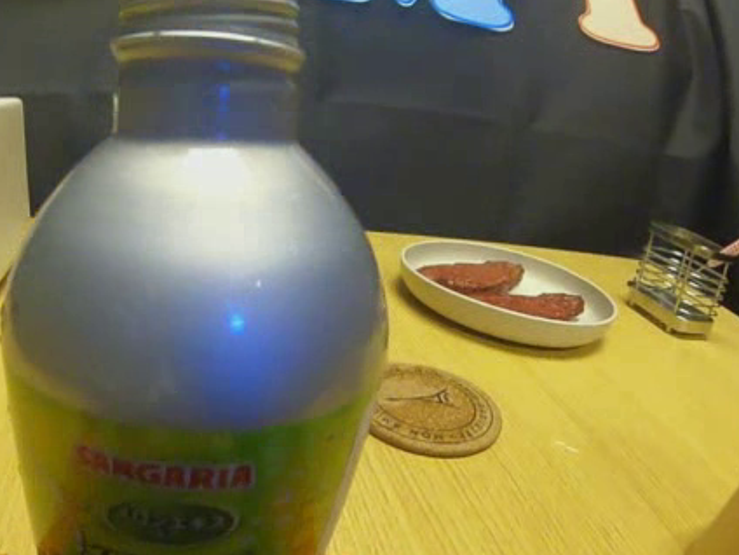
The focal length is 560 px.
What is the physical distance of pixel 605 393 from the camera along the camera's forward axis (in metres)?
0.35

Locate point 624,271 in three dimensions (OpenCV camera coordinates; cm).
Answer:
(37.8, -2.0, 74.9)

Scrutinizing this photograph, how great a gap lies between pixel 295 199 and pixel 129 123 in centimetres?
2.8

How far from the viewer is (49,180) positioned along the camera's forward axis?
0.62 meters

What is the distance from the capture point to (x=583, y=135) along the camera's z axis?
85.8cm

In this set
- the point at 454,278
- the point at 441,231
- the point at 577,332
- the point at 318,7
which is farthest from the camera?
the point at 441,231

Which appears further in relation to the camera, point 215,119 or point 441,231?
point 441,231

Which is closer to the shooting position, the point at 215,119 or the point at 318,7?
the point at 215,119

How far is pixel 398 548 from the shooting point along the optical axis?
18.5 centimetres

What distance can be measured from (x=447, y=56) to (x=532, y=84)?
0.15 meters

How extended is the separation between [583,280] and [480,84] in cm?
39.5

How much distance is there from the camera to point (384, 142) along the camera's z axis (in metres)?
0.75

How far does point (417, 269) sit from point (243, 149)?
1.465 feet

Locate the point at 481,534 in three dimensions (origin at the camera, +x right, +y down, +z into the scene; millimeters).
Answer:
(54, 112, 201)

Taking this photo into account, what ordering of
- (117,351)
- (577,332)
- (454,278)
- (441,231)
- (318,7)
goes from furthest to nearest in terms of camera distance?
(441,231) → (318,7) → (454,278) → (577,332) → (117,351)

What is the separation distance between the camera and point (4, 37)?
0.54 m

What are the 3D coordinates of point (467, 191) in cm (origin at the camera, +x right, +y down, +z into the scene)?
(15.2, -14.4, 81.6)

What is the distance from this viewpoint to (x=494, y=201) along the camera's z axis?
0.84 metres

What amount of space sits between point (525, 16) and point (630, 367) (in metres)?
0.65

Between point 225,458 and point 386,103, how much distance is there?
73.5 cm

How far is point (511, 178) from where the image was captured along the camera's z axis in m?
0.84

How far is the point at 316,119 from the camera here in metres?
0.71

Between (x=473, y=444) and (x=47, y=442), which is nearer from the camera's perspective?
(x=47, y=442)
